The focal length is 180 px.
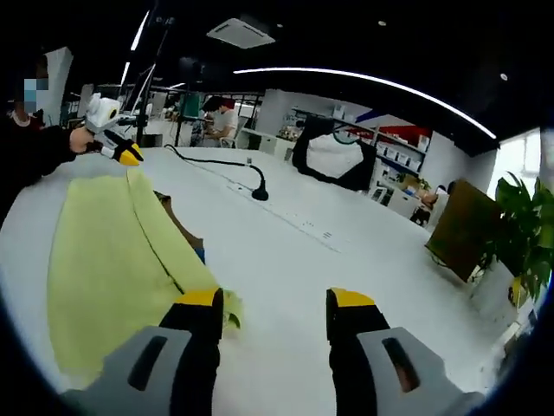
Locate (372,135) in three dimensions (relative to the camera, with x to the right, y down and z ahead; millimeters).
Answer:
(2628, -1933, 4149)

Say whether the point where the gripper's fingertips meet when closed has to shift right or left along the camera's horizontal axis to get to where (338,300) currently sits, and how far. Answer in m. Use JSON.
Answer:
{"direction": "right", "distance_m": 0.023}

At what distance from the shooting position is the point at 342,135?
0.947 m

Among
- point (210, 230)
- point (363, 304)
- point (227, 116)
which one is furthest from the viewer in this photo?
point (227, 116)

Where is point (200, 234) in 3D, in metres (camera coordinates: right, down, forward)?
(-0.100, 0.036, 0.229)

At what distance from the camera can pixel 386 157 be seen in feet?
12.570

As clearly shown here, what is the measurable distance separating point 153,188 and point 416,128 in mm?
5409

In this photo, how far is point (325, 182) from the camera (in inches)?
31.30

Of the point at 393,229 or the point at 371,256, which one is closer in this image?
the point at 371,256

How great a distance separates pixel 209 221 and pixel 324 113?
5.748m

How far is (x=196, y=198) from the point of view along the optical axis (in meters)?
0.321

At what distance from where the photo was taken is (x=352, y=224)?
0.426m

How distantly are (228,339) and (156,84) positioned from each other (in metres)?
8.147

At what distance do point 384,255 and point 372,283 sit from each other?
12.2 cm

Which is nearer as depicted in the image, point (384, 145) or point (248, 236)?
point (248, 236)

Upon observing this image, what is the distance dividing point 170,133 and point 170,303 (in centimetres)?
224.5

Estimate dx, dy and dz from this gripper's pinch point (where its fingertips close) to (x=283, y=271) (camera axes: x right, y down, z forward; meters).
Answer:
(-0.001, 0.023, 0.087)

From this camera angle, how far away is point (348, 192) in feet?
2.421

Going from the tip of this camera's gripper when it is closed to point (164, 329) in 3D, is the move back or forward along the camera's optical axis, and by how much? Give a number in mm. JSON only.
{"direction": "back", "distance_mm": 73}

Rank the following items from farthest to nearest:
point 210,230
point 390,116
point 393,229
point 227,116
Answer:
1. point 390,116
2. point 227,116
3. point 393,229
4. point 210,230

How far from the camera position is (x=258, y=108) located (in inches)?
248.41

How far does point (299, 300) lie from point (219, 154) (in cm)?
69.3

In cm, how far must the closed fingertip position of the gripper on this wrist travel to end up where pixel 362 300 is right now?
5.8

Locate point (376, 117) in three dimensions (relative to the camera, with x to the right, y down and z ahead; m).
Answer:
(2.839, -2.528, 4.114)

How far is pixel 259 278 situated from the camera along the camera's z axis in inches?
7.63

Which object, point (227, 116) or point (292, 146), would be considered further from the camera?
point (292, 146)

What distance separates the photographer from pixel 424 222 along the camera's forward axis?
1835 millimetres
